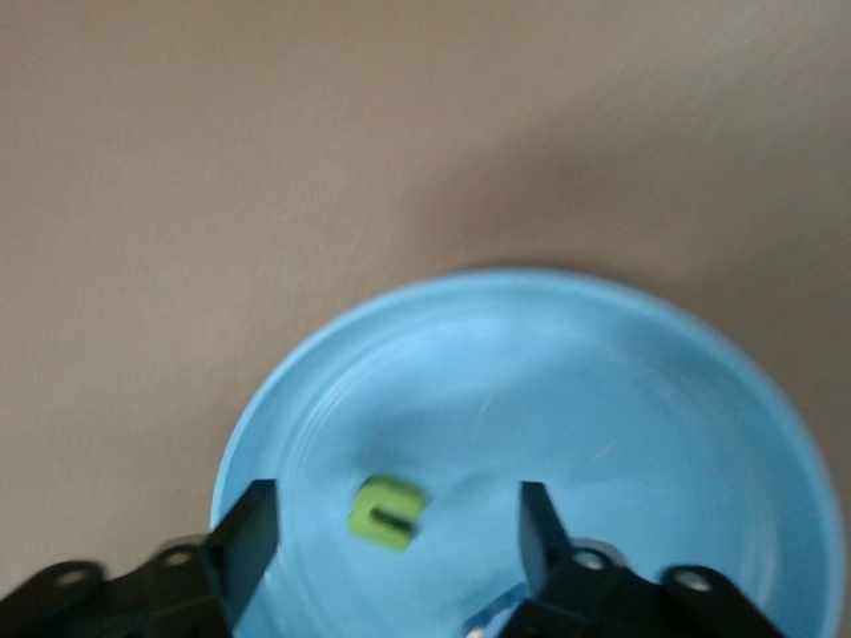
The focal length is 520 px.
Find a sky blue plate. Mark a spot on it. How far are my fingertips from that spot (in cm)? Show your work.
Where the fingertips would meet: pixel (397, 519), depth ≈ 16.4 cm
Sky blue plate: pixel (474, 384), depth ≈ 17.9 cm
Forward = object depth - fingertip depth = 17.9 - 16.4 = 1.5 cm
Right of the fingertips ≈ 2.6 cm
Down from the fingertips ≈ -4.1 cm
Straight-line distance = √(forward² + right² + down²) = √(1.5² + 2.6² + (-4.1)²) = 5.1 cm
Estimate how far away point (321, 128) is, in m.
0.17
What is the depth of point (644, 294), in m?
0.17
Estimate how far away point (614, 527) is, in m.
0.18
